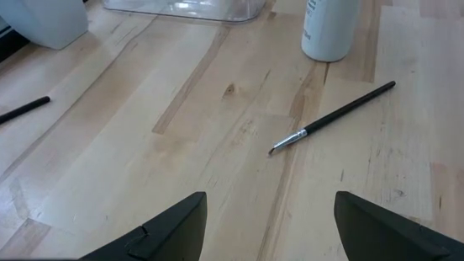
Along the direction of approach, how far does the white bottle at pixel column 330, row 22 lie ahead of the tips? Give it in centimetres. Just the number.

16.7

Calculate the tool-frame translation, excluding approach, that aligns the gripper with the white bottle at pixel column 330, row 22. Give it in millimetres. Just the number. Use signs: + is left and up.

-62, 83

